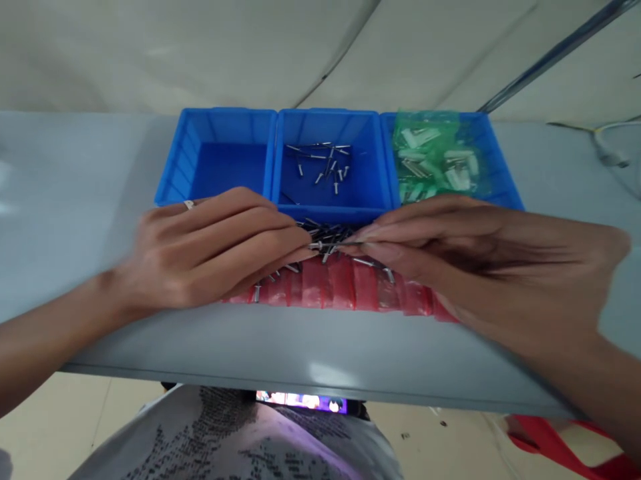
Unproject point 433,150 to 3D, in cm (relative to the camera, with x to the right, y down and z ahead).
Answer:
(9.5, -10.7, 22.7)

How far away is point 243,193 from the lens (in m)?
0.102

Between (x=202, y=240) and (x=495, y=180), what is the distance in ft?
0.828

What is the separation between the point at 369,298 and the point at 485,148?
0.209 meters

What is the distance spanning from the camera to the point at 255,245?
3.70 inches

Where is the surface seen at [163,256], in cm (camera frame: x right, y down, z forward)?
(-6.7, 1.0, 7.7)

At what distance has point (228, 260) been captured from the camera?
0.087 meters

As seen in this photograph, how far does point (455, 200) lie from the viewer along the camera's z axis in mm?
132

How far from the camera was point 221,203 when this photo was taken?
0.317 ft

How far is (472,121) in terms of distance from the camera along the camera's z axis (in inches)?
10.10

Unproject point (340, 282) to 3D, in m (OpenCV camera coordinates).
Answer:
(0.015, 0.048, 0.197)

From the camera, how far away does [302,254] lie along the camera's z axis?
114 millimetres

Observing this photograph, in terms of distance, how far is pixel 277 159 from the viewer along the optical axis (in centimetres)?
18.5

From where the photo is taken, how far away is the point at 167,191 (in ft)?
0.497
